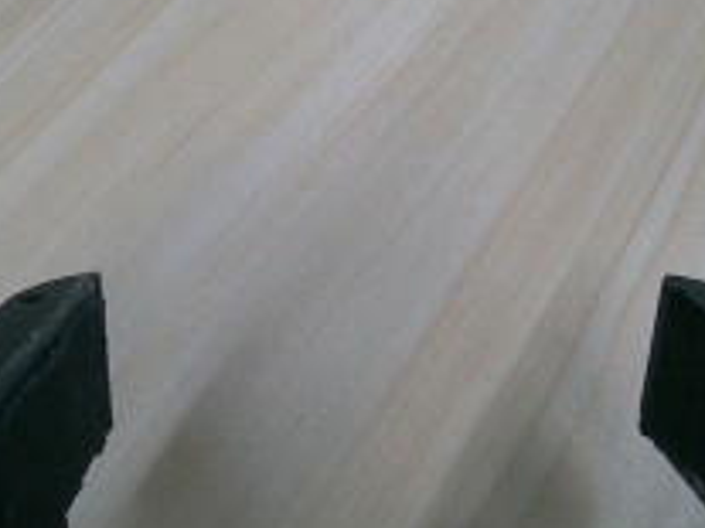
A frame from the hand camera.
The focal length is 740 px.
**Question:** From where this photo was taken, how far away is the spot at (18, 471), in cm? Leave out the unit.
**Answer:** 6.9

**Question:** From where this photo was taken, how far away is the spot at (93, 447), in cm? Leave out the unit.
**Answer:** 9.0

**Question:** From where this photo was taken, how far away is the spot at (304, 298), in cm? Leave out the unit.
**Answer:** 13.0

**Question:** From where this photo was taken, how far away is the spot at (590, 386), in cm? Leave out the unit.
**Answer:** 12.6

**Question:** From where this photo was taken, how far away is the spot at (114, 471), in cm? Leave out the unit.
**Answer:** 11.7

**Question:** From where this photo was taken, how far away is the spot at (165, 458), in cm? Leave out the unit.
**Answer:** 11.8

